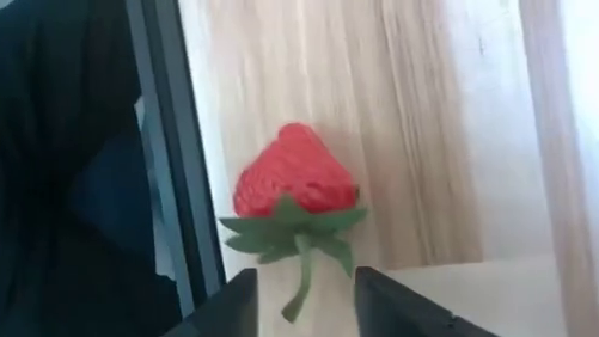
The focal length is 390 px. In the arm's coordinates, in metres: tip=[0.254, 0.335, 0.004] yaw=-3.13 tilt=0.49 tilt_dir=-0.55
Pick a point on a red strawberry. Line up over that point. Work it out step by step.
Red strawberry: at (294, 177)
Going straight down, the gripper lands at: (318, 271)
Offset right in the picture: about 0.003 m
Offset up in the picture: about 0.029 m
Picture right, in the arm's axes = (cos(yaw), sin(yaw)) = (cos(-3.13), sin(-3.13)) = (-1.000, -0.012)
Picture up, in the arm's axes = (-sin(yaw), cos(yaw)) = (0.012, -1.000)
Move = offset right * picture right + offset up * picture up = 0.003 * (-1.000, -0.012) + 0.029 * (0.012, -1.000) = (-0.003, -0.029) m
Goal = tip + move = (0.254, 0.335) + (-0.003, -0.029) = (0.251, 0.306) m
Distance to move = sqrt((-0.003)^2 + (-0.029)^2) = 0.029 m
Lined up to begin with (within 0.02 m)? 0.029 >= 0.02, so no
